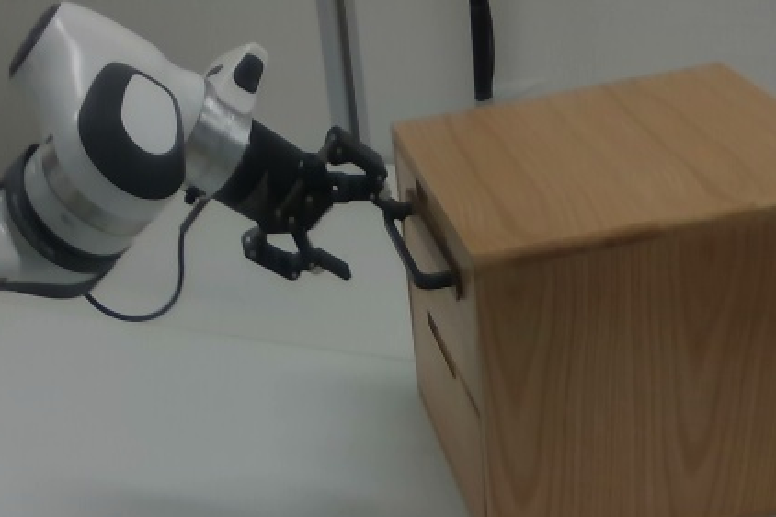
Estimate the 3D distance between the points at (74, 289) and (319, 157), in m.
0.24
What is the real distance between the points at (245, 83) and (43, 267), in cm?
22.6
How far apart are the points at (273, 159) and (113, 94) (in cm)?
16.8
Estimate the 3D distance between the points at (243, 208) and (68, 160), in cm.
19.1
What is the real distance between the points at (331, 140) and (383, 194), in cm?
7.2
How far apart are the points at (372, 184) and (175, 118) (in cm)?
21.7
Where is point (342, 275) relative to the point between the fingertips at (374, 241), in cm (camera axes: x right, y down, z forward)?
-2.9, 3.0, 0.6
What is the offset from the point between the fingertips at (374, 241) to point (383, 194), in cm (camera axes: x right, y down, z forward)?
0.6, -3.6, -4.4
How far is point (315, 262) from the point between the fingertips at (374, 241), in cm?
5.9
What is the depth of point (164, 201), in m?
0.82
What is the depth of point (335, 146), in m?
0.94
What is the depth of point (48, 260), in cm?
84.1
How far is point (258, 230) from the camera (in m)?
0.99
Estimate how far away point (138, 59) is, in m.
0.85
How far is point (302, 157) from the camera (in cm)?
94.6
